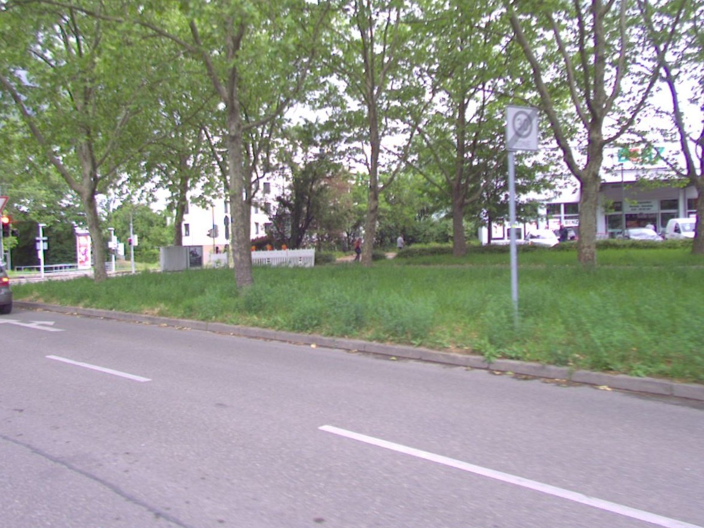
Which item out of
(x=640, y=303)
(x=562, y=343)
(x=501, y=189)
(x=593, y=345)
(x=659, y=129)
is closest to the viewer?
(x=593, y=345)

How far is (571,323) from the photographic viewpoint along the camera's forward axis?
825 centimetres

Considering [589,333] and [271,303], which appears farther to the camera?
[271,303]

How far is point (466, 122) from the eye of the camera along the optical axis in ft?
93.4

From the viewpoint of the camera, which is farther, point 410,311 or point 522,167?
point 522,167

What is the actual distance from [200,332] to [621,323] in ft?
24.0

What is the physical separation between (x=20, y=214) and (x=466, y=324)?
80.3m

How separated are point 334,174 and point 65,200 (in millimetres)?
46925

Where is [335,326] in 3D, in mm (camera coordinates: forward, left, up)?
(9298, 253, -930)

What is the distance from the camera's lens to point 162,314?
41.5 ft

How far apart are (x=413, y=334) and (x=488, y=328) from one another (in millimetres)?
1055

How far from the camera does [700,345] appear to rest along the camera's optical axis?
5.81 m

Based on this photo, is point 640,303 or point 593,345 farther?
point 640,303

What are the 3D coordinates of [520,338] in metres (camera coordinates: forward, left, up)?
(7.78, -2.18, -0.93)

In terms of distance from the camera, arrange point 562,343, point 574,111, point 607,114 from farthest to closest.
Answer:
point 574,111 > point 607,114 > point 562,343

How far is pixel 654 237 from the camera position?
1214 inches

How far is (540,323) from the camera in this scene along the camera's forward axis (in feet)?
27.3

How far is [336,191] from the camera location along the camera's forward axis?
4072cm

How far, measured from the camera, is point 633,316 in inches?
274

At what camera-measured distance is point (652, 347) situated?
629 centimetres

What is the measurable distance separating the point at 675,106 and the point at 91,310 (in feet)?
71.4

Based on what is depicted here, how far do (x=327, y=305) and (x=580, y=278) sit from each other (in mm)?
6616

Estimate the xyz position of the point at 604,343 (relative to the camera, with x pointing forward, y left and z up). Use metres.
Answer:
(6.80, -2.86, -0.87)
